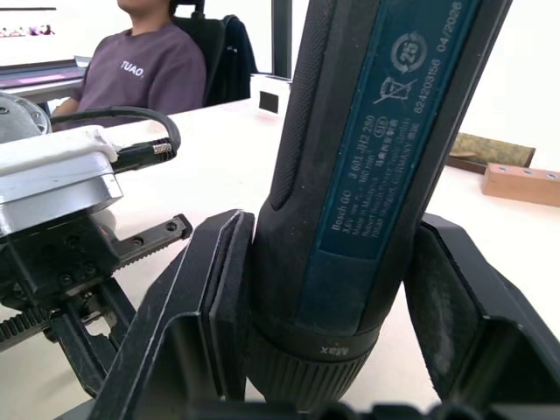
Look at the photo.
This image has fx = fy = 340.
1. Is the camera more than 5 inches away from pixel (311, 255)? Answer in JSON.
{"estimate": false}
2. How long would a straight line from pixel (458, 344) to pixel (185, 276) be (inches)? Answer in JSON.
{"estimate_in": 2.0}
3. How far into the scene is pixel (458, 344), counting from the camera (inches)? Answer in JSON.
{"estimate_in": 2.4}
4. At what distance from the camera does pixel (432, 349) appear (inches)? Answer in JSON.
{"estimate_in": 2.7}
5. How far from the camera would you say pixel (185, 276) is (inches)? Answer in JSON.
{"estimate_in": 2.5}
